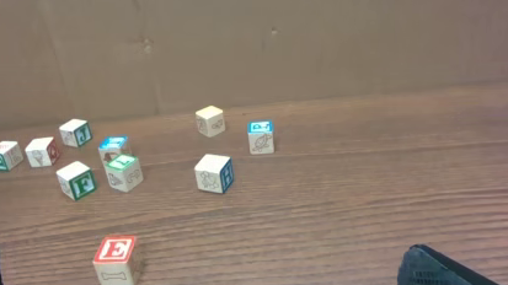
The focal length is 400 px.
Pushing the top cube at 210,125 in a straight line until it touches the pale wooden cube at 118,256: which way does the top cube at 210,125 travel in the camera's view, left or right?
left
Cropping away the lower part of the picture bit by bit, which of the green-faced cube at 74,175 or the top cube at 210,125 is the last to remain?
the top cube
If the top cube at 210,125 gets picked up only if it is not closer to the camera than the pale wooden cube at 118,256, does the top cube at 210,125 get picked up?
yes
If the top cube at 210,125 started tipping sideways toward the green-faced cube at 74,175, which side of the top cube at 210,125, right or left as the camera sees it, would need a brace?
left
